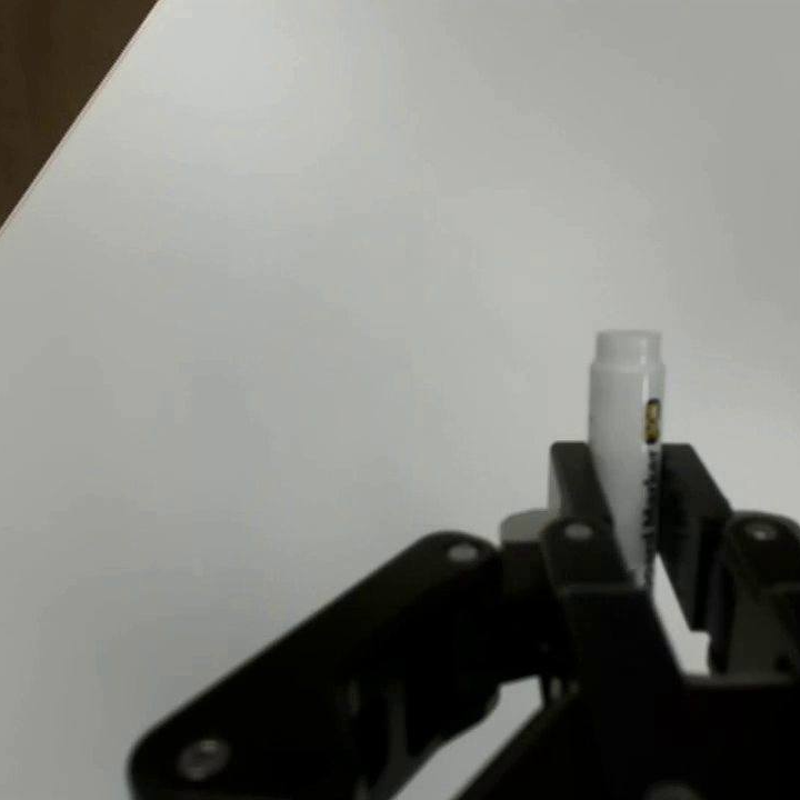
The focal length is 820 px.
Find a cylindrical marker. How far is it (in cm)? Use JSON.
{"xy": [627, 370], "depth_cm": 15.9}
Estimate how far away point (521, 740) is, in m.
0.088
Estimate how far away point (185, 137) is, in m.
0.383
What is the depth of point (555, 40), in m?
0.396
